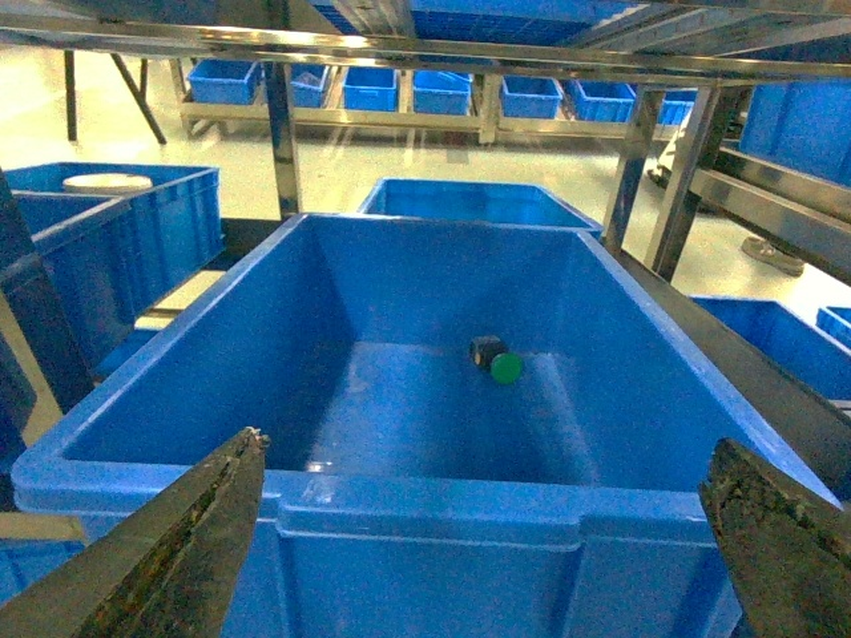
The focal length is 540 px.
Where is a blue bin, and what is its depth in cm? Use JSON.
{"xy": [423, 461], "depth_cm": 51.5}
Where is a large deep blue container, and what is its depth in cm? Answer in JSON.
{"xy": [795, 126], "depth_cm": 91.5}
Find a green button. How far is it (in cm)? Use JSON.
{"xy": [507, 366], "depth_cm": 63.2}
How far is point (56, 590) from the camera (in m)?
0.063
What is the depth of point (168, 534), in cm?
7.2
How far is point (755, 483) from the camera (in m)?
0.086
